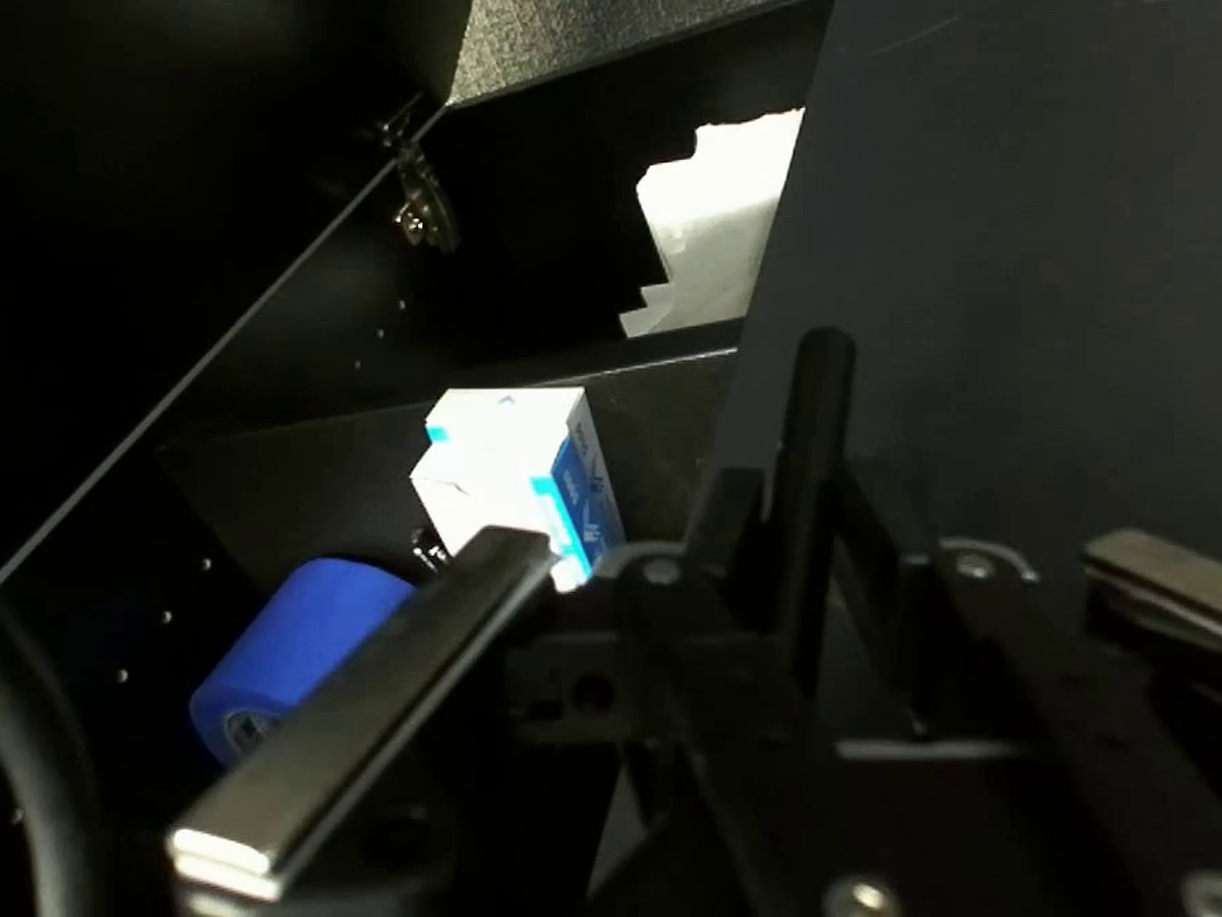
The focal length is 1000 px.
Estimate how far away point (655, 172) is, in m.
0.722
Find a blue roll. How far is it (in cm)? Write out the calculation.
Pixel: (338, 597)
Edge pixels: (200, 735), (369, 566)
Span in pixels = √((369 − 200)² + (735 − 566)²) = 239 px
Actual span ≈ 10.0 cm
Depth = focal length × actual span ÷ span in pixels = 1000 × 10.0 ÷ 239 = 41.8 cm
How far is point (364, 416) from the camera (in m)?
0.406
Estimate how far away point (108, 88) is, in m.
0.392
